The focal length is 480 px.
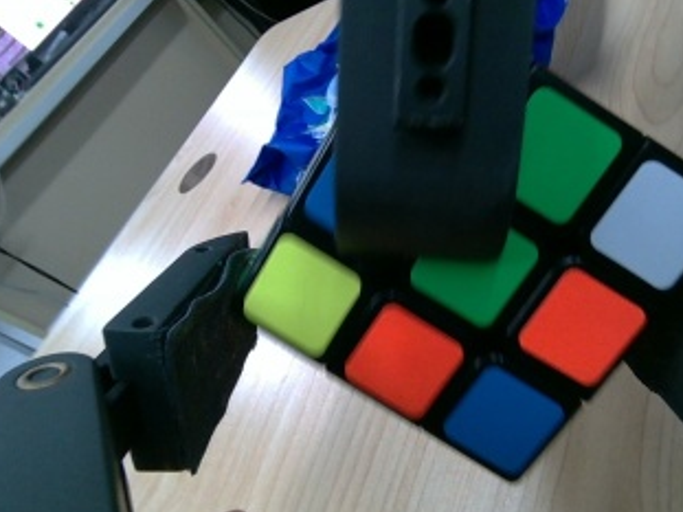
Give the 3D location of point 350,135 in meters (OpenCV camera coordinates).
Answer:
(0.001, -0.017, 0.067)

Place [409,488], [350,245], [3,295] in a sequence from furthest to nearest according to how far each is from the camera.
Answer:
[3,295] > [409,488] > [350,245]

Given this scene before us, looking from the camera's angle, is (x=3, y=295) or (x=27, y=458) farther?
(x=3, y=295)

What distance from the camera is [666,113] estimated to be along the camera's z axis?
0.178 metres

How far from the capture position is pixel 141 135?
5.260ft

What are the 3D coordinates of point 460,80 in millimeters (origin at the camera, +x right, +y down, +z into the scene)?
(16, -23, 62)

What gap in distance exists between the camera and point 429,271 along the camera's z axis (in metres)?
0.082

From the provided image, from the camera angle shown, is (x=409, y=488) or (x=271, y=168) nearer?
(x=409, y=488)

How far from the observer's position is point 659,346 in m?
0.078

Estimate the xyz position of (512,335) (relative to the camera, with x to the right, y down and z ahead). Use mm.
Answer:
(30, 14, 82)

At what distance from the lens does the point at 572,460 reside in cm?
13.3

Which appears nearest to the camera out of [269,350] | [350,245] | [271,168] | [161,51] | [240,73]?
[350,245]

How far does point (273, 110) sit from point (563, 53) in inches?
10.59

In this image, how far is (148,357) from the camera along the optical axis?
7.0cm

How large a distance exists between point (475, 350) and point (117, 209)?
1.650m

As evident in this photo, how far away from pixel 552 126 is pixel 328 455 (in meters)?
0.155

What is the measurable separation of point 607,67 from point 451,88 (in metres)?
0.198

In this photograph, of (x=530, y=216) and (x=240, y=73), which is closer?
(x=530, y=216)

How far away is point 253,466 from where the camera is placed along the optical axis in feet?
0.683

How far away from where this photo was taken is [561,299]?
0.079m

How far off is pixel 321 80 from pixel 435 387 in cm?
30.0

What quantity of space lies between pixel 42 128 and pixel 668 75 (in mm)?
1578

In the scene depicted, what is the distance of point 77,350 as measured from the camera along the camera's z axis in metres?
0.393
